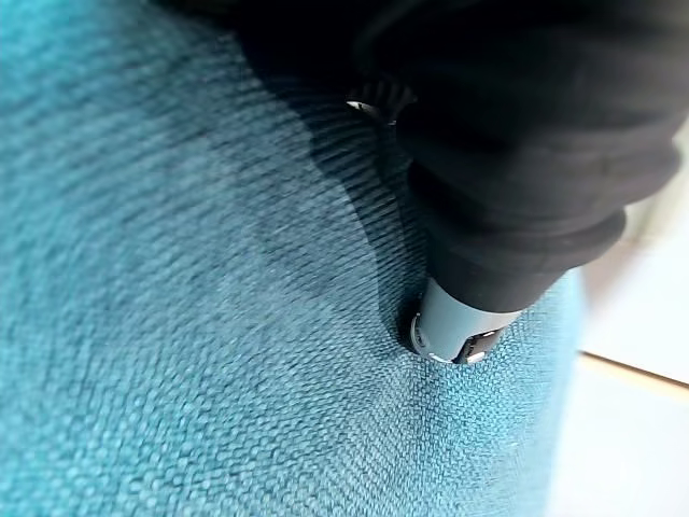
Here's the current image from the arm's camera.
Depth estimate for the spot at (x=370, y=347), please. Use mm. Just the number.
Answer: 93
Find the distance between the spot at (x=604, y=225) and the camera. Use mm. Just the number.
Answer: 62
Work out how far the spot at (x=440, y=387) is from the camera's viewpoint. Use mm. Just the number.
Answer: 117
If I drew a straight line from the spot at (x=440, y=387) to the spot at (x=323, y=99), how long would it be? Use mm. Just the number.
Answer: 96
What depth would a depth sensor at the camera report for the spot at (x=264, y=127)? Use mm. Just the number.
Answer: 71
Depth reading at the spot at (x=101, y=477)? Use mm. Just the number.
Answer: 60
